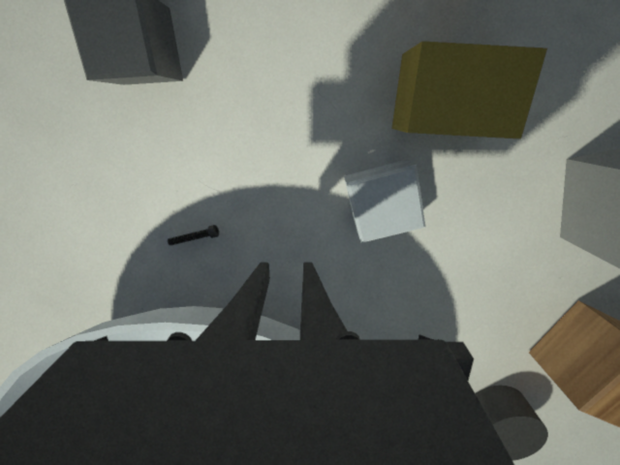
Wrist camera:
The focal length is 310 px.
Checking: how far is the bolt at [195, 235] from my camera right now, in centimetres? 15.0 centimetres, roughly.
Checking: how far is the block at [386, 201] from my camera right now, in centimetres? 13.0 centimetres, roughly.
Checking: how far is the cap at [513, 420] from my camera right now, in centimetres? 16.9 centimetres, roughly.
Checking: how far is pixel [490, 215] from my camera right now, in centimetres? 14.8 centimetres, roughly.
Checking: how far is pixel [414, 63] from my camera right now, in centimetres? 10.8 centimetres, roughly.
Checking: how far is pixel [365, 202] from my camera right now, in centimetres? 13.1 centimetres, roughly.
